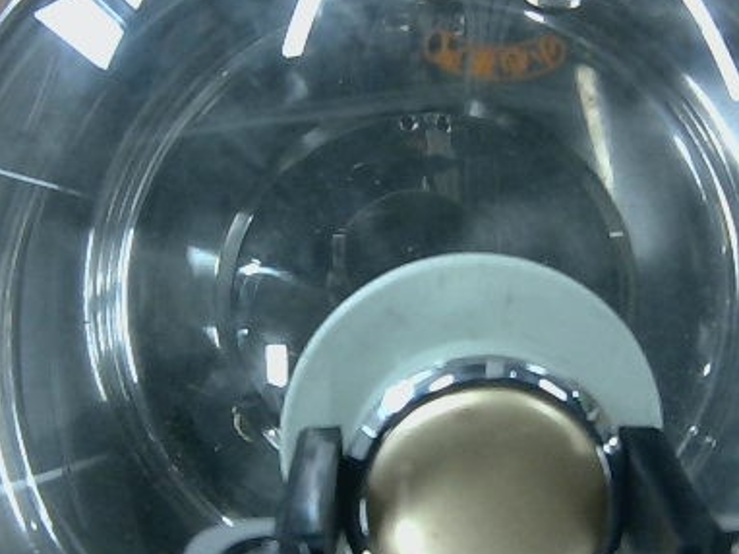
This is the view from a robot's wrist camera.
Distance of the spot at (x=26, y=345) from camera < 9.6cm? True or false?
False.
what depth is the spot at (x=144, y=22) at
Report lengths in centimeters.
18.7cm.
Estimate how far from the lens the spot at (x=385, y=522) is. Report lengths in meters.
0.137m.
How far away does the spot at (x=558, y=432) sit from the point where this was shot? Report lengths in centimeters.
13.4cm.
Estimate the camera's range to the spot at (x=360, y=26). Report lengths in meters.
0.220m.
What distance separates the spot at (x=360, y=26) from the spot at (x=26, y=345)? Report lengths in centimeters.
10.7cm.
